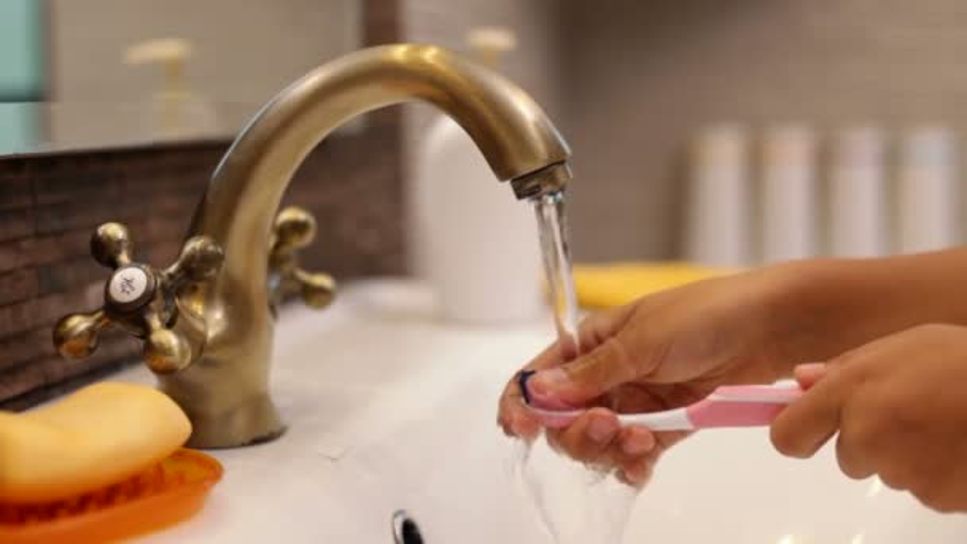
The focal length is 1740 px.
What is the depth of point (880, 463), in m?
0.590
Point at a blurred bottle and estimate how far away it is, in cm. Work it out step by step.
Location: (473, 220)
Edge pixels: (469, 35), (485, 322)
Span in pixels = √((485 − 469)² + (322 − 35)²) = 287 px
True span ≈ 15.8 cm
Distance = focal length × true span ÷ span in pixels = 1740 × 15.8 ÷ 287 = 95.8 cm
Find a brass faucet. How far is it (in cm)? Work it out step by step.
Location: (260, 245)
Edge pixels: (69, 355), (484, 69)
Span in pixels = √((484 − 69)² + (355 − 69)²) = 504 px
True span ≈ 19.4 cm
Distance = focal length × true span ÷ span in pixels = 1740 × 19.4 ÷ 504 = 67.0 cm
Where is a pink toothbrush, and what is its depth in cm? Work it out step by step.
Location: (694, 414)
Edge pixels: (532, 411), (802, 392)
Span in pixels = √((802 − 532)² + (411 − 392)²) = 271 px
True span ≈ 9.8 cm
Distance = focal length × true span ÷ span in pixels = 1740 × 9.8 ÷ 271 = 62.9 cm
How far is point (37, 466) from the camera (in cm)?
55.6
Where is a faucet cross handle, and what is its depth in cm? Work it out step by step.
Location: (142, 299)
Edge pixels: (58, 350), (221, 250)
Span in pixels = √((221 − 58)² + (350 − 250)²) = 191 px
True span ≈ 7.0 cm
Distance = focal length × true span ÷ span in pixels = 1740 × 7.0 ÷ 191 = 63.8 cm
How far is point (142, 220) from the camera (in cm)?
81.6
